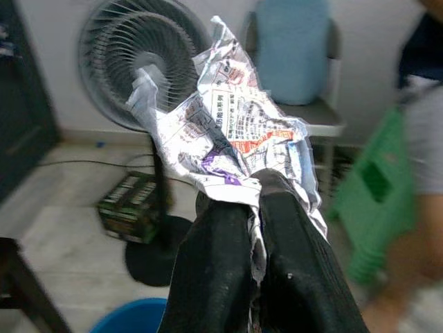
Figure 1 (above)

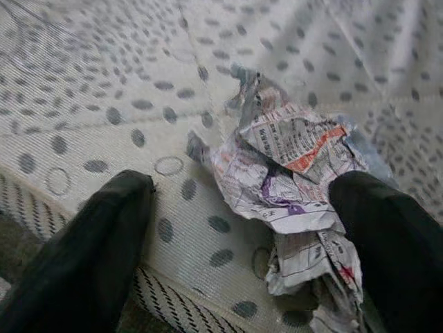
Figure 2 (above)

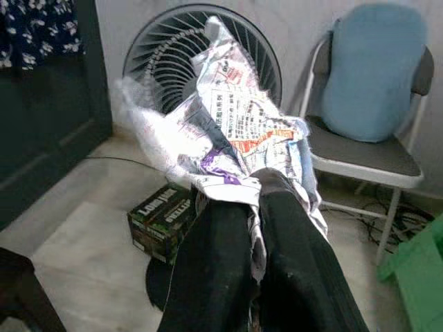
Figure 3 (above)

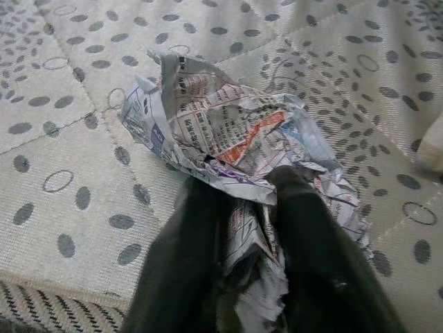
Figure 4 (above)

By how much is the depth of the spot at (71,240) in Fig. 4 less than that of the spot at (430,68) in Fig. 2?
7.0 centimeters
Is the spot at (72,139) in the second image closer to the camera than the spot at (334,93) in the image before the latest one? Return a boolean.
True
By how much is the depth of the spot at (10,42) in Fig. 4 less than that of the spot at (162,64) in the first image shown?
39.6 centimeters
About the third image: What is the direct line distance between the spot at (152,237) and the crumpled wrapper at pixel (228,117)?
82.4 centimeters
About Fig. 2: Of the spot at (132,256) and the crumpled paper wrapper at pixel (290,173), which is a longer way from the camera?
The crumpled paper wrapper at pixel (290,173)
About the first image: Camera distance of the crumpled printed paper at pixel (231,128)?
10.3 centimeters
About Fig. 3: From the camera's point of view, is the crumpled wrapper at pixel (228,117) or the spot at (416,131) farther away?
The spot at (416,131)
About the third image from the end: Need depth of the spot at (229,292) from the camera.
8.5 centimeters
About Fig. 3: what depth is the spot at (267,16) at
101.1 centimeters
